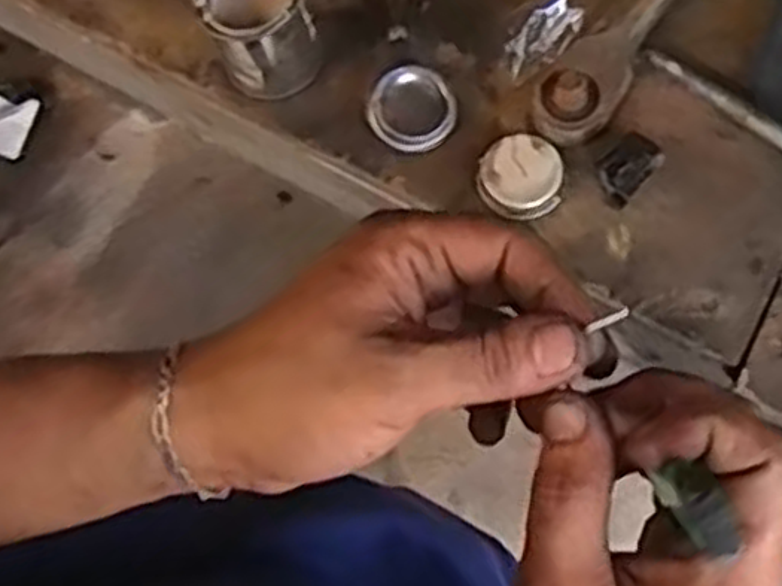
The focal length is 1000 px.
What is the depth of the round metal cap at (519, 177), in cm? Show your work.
Edges: (475, 177), (564, 177)
Real span ≈ 4.6 cm
Span in the image = 564 - 475 = 89 px
Depth = focal length × real span / span in the image = 1000 × 4.6 / 89 = 51.7 cm
